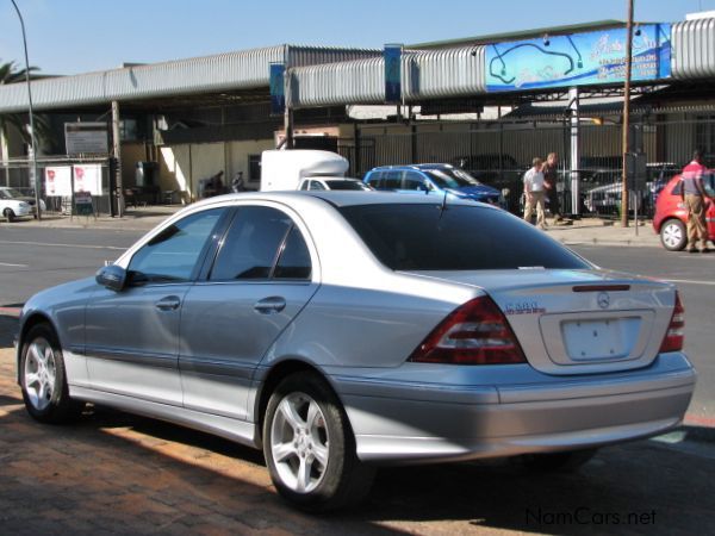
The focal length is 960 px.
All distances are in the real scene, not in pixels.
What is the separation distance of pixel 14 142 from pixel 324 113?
25443mm

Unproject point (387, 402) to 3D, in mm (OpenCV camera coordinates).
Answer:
(132, 584, 4176)

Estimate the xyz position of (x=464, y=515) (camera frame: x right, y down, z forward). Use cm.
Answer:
(51, 119, 463)

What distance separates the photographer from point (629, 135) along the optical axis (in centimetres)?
2428

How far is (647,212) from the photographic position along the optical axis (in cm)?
2702

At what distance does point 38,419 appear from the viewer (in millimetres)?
6480

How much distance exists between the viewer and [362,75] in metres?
34.1

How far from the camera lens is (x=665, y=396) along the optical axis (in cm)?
445

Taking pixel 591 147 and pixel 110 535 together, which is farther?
pixel 591 147

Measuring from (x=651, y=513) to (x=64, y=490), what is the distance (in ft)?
9.74

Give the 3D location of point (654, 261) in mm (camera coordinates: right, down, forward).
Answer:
(5445, -120, 17562)

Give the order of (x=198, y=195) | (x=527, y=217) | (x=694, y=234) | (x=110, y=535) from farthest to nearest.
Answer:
(x=198, y=195)
(x=527, y=217)
(x=694, y=234)
(x=110, y=535)

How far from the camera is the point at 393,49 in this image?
108 feet

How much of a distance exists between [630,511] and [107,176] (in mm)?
39914

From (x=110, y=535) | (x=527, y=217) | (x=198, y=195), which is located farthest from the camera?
(x=198, y=195)

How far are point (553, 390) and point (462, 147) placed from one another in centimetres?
2990

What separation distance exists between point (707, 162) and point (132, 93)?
1016 inches

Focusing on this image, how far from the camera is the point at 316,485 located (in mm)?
4496

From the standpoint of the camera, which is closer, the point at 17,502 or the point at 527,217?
the point at 17,502

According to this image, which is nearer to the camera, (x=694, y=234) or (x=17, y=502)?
(x=17, y=502)

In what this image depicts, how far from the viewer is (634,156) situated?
22781 millimetres

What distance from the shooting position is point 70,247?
83.7 ft

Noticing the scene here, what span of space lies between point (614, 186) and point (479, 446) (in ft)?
82.2
